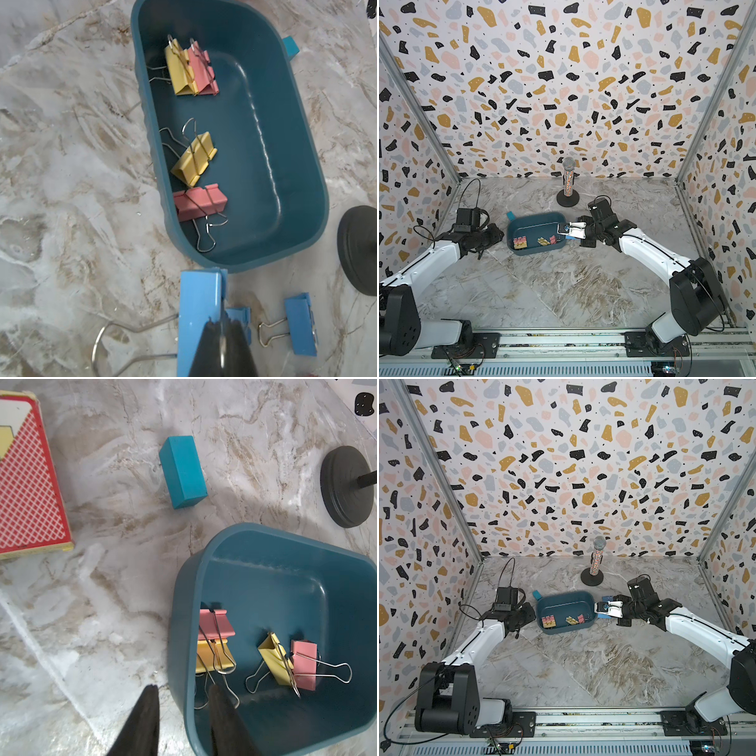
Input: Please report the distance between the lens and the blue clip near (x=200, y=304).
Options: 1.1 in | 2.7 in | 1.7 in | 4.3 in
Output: 4.3 in
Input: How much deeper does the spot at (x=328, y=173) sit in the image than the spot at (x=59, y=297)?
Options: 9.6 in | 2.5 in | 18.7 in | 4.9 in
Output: 4.9 in
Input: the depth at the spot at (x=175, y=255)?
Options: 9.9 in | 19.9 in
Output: 9.9 in
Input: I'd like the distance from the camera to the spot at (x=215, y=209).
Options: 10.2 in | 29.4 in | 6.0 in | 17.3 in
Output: 10.2 in
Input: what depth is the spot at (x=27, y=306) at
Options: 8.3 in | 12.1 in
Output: 8.3 in
